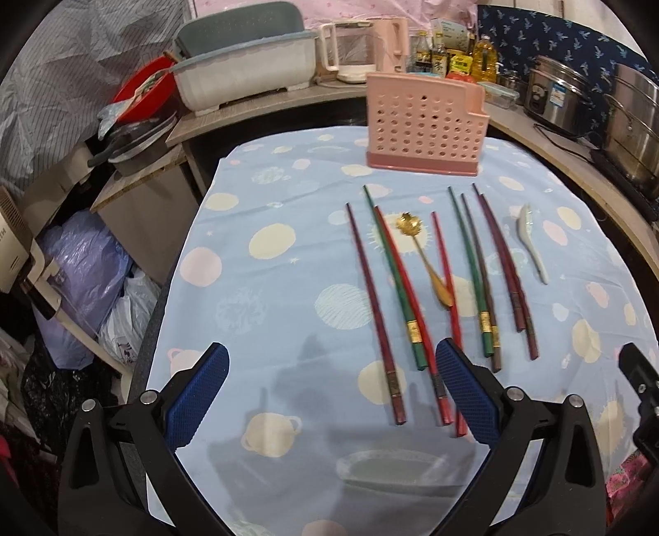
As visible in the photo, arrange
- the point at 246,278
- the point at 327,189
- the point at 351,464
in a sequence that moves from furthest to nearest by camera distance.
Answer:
the point at 327,189, the point at 246,278, the point at 351,464

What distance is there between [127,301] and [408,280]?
916 mm

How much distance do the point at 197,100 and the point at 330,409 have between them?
0.729 m

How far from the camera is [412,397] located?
0.158 meters

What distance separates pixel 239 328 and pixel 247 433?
9.0 centimetres

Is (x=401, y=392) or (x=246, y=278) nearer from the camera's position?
(x=401, y=392)

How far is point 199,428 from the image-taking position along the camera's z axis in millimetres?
146

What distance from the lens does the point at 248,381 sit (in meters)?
0.173

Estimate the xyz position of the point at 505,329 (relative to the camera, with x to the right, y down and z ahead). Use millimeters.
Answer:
(155, 54, 180)

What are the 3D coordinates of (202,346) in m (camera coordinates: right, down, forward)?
(-0.110, 0.067, 0.191)

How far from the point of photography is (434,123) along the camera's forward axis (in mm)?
293

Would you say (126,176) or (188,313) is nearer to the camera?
(188,313)

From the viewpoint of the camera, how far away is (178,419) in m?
0.061

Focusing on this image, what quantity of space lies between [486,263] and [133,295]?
0.993 m

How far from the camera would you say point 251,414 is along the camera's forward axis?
15.6 centimetres

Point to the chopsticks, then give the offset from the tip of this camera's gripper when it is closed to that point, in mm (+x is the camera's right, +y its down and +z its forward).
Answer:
[410,297], offset (69, -9, 79)

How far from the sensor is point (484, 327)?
181mm

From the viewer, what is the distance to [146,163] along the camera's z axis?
22.20 inches

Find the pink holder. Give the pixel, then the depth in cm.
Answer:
(426,126), 29.8 cm
